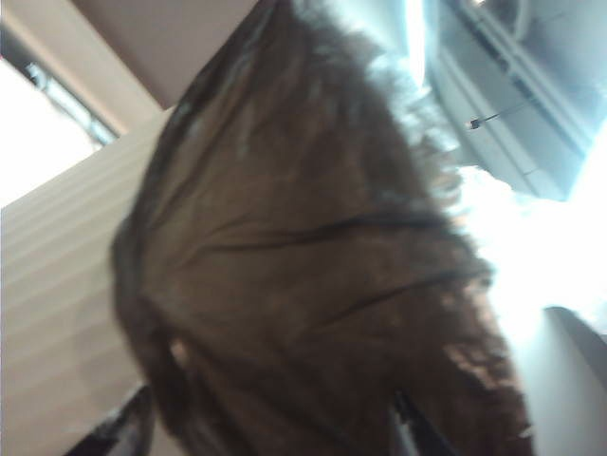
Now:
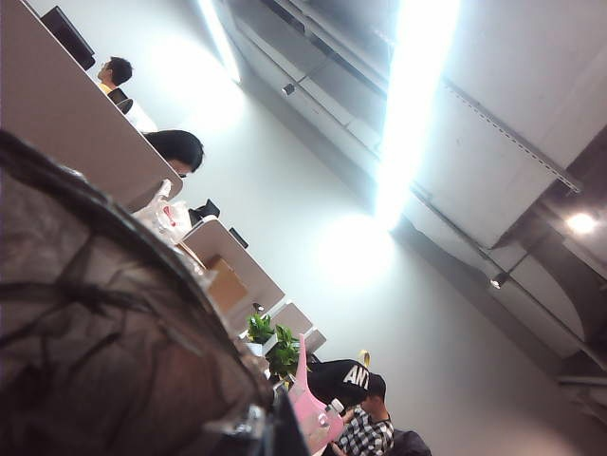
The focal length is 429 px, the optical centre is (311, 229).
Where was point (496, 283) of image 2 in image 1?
out of view
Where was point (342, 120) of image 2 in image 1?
[523, 167]
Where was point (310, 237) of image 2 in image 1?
hidden
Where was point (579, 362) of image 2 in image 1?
out of view
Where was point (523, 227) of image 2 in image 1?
out of view
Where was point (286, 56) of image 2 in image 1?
[481, 91]
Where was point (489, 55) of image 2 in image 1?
out of view
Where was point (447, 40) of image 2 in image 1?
out of view
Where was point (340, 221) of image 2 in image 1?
hidden
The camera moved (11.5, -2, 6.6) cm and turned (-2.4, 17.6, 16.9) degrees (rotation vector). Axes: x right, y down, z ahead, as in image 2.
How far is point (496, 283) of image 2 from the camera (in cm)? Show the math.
In image 1: out of view, so can't triangulate
Estimated depth ≈ 405.6 cm
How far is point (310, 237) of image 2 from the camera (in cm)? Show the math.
In image 1: hidden, so can't triangulate
Estimated depth ≈ 496.1 cm
